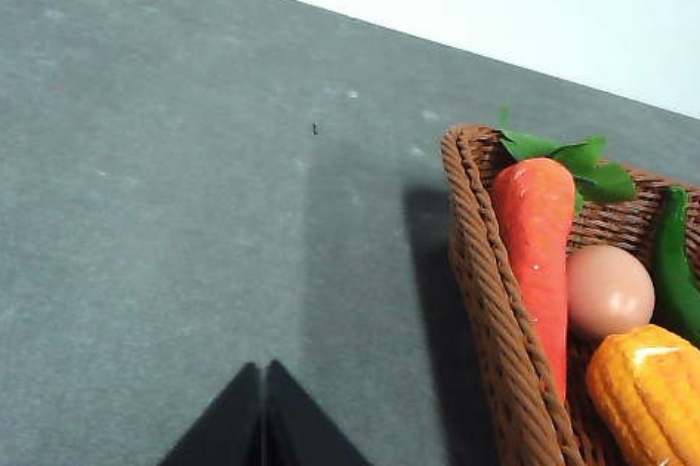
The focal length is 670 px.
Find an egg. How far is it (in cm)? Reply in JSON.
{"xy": [610, 292], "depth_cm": 31.6}
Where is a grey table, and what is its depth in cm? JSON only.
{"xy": [48, 233], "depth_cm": 32.1}
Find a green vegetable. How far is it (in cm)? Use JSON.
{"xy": [681, 275], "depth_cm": 36.3}
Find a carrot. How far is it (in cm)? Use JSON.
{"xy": [539, 238], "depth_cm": 32.4}
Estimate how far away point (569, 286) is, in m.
0.325
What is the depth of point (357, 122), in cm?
51.3
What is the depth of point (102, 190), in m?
0.360
